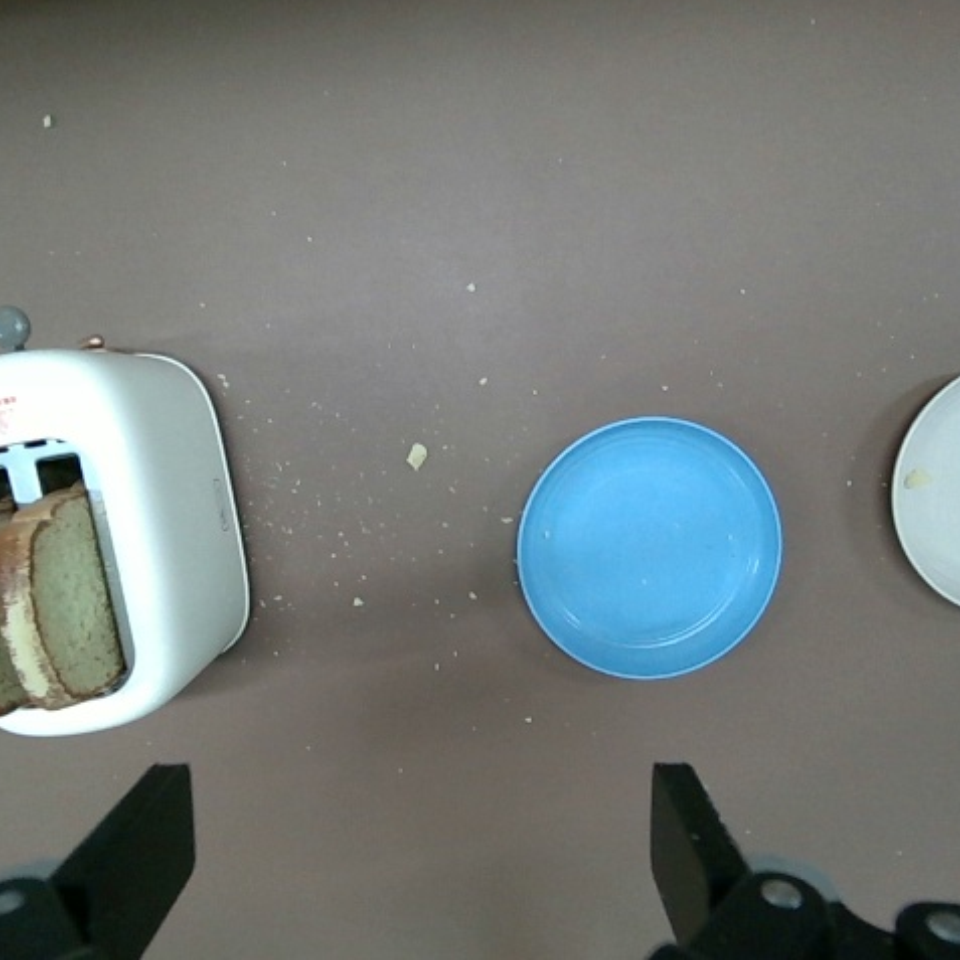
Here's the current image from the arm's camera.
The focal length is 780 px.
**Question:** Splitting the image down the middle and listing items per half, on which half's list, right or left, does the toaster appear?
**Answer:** left

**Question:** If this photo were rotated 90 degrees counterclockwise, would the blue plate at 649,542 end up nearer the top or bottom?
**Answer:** top

